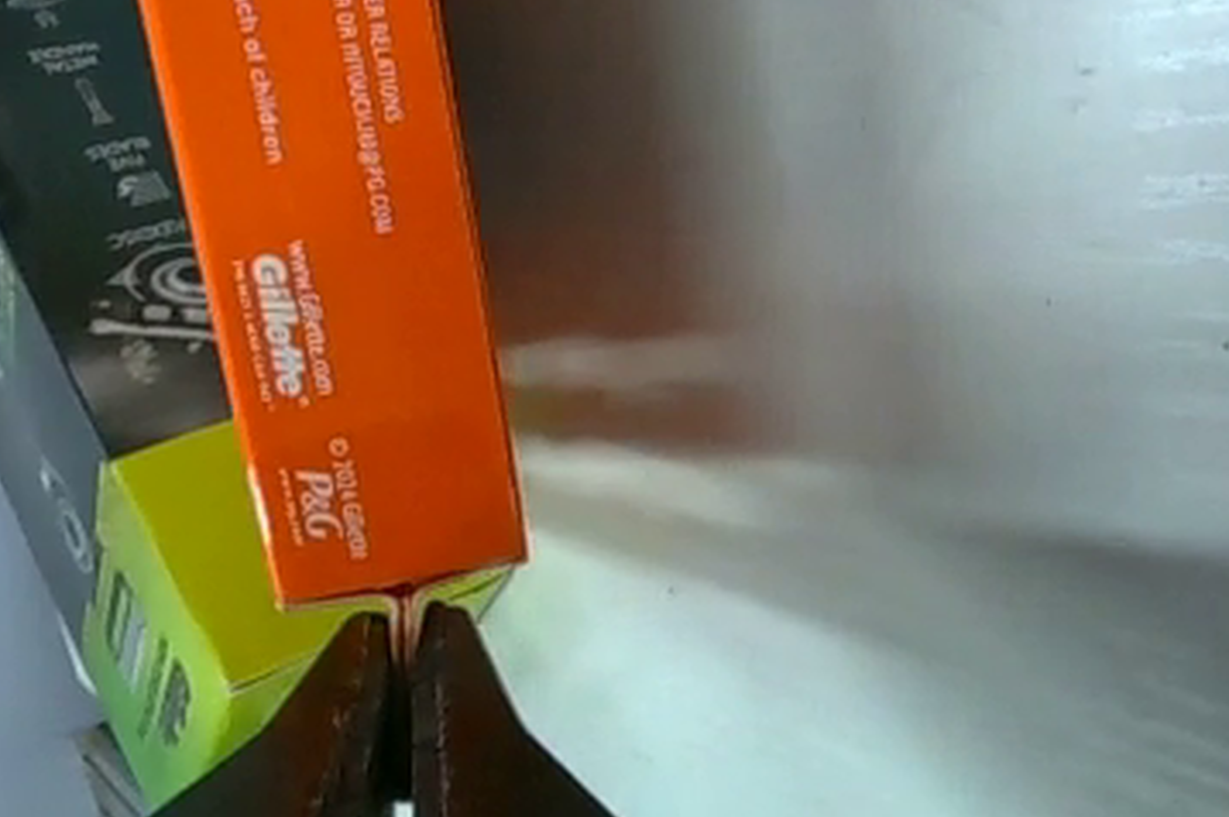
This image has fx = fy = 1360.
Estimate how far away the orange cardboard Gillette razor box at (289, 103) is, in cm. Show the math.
Real size ≈ 2.5 cm
Edge pixels: (168, 124), (448, 76)
Apparent size = √((448 - 168)² + (124 - 76)²) = 284 px
Depth = focal length · real size / apparent size = 1360 · 2.5 / 284 = 12.0 cm
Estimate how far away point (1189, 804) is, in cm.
13.1
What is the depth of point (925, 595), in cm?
15.3
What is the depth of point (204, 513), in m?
0.217
